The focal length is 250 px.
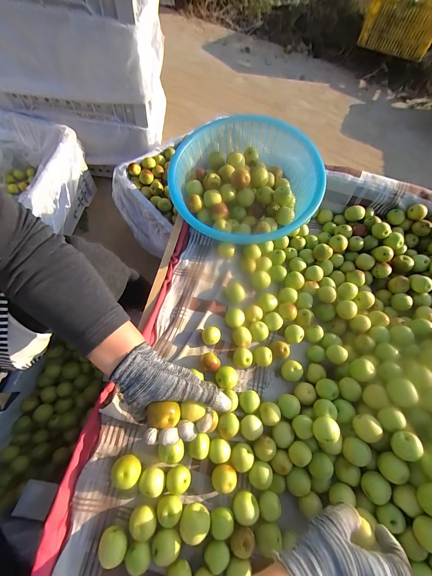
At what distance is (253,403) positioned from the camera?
391 millimetres

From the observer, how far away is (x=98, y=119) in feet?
2.404

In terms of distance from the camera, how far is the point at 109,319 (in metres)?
0.290

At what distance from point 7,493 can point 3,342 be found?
13.84 inches

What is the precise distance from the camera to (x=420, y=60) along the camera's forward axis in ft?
4.026

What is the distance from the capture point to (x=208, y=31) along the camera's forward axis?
1.302 meters

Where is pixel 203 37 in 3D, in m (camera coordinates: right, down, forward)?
(-0.066, -1.327, 1.343)

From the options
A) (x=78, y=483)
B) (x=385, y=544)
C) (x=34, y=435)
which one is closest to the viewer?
(x=385, y=544)

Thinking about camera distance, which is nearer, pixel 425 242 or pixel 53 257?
pixel 53 257

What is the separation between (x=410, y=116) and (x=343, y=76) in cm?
36.6

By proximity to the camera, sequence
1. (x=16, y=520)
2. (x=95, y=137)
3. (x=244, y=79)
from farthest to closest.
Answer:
1. (x=244, y=79)
2. (x=95, y=137)
3. (x=16, y=520)

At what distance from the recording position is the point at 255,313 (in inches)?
17.39

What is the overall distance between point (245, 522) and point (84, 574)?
0.659 ft

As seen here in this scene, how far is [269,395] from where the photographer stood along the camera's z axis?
0.417 m

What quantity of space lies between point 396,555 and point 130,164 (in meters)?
0.835

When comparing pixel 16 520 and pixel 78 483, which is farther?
pixel 16 520

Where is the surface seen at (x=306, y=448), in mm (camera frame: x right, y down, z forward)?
(127, 225, 354)

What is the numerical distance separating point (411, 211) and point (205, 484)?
2.005 feet

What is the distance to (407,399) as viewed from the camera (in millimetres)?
355

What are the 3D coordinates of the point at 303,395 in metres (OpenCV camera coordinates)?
(0.139, 0.172, 0.404)

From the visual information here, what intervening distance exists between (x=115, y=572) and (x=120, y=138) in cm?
94.1

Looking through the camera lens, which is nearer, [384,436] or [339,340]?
[384,436]

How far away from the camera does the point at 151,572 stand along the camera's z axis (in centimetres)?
31.5
